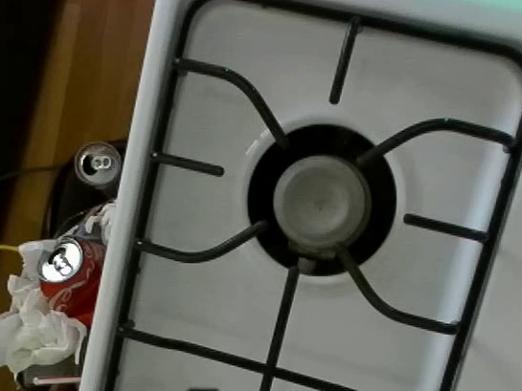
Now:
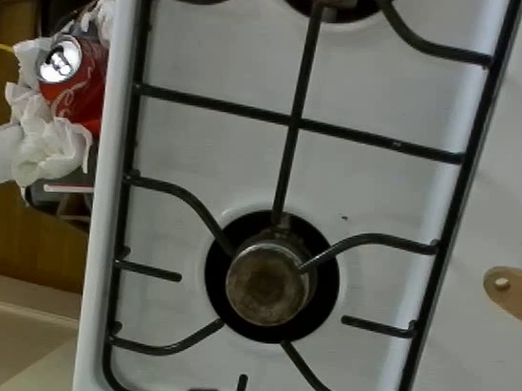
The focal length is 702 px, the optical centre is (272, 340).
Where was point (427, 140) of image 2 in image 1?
[399, 388]
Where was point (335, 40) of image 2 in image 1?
[313, 291]
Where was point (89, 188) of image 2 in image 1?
[79, 379]
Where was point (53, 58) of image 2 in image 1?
[55, 259]
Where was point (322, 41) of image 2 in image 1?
[300, 292]
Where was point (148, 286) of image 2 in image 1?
out of view
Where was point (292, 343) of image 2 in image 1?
out of view
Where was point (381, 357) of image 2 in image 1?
out of view
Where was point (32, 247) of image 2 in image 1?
out of view
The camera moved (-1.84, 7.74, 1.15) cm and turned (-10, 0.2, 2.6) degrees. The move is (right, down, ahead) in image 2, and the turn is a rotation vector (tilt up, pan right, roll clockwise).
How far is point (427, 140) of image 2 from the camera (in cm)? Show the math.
Match in image 1: (399, 388)
Lens distortion: small
Without the rotation = (399, 388) rotated by (10, -0.2, -2.6) degrees = (396, 259)
Disparity in y = 259 - 140 = 119 px
Pixels from centre = 259 - 340 = -81 px
Depth = (focal length * move down - pixels from centre * move ahead) / disparity = (702 * 7.74 - (-81) * 1.15) / 119 = (5433.48 - (-93.15)) / 119 = 5526.63 / 119 = 46.4 cm
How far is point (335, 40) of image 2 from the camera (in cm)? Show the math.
Match in image 1: (313, 291)
Lens distortion: small
Without the rotation = (313, 291) rotated by (10, -0.2, -2.6) degrees = (306, 163)
Disparity in y = 163 - 40 = 123 px
Pixels from centre = 163 - 340 = -177 px
Depth = (focal length * move down - pixels from centre * move ahead) / disparity = (702 * 7.74 - (-177) * 1.15) / 123 = (5433.48 - (-203.55)) / 123 = 5637.03 / 123 = 45.8 cm
